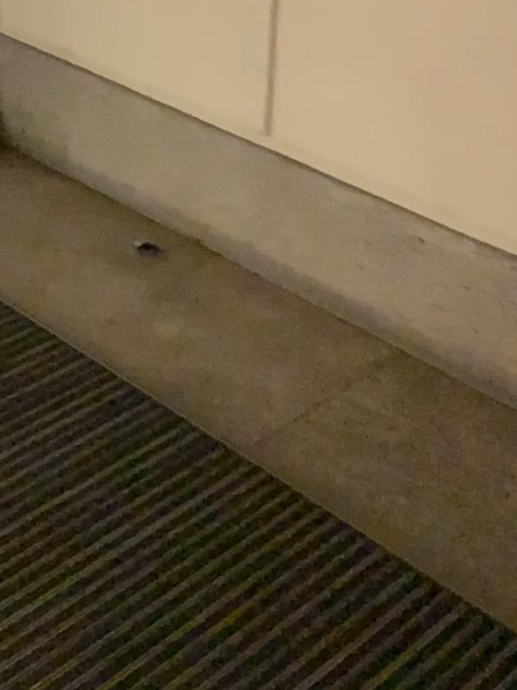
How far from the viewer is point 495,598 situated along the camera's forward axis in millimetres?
2071

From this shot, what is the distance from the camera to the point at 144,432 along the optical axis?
94.0 inches

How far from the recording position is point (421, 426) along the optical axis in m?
2.42

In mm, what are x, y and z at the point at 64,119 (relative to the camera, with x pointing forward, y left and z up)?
(3134, 473, 549)

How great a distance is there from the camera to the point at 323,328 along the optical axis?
2678 millimetres

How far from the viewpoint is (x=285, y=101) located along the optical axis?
2.63 meters

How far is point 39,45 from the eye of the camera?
10.2ft

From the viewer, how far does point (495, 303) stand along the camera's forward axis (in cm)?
243

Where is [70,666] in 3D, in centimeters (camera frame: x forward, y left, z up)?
(192, 27, -45)

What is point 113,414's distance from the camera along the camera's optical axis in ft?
7.96

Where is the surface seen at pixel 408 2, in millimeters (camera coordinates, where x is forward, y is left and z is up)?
(2305, -272, 613)

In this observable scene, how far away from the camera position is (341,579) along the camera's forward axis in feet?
6.85
